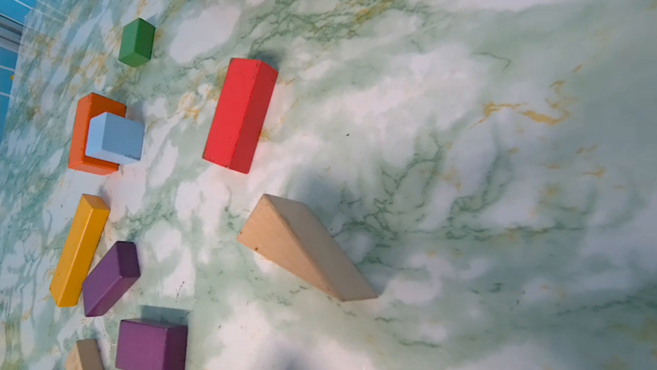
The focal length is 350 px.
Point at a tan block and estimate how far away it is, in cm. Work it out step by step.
Position in the image: (283, 231)
Endpoints: (252, 212), (364, 277)
Span in the image = sqrt((364 - 252)^2 + (277 - 212)^2) = 129 px
Real span ≈ 5.5 cm
Depth = focal length * real span / span in the image = 350 * 5.5 / 129 = 14.9 cm
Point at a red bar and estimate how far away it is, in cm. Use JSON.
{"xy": [251, 78], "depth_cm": 19.8}
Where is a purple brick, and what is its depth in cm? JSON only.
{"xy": [114, 274], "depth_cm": 25.8}
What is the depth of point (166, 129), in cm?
27.1
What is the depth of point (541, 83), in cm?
12.8
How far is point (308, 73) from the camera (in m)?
0.20
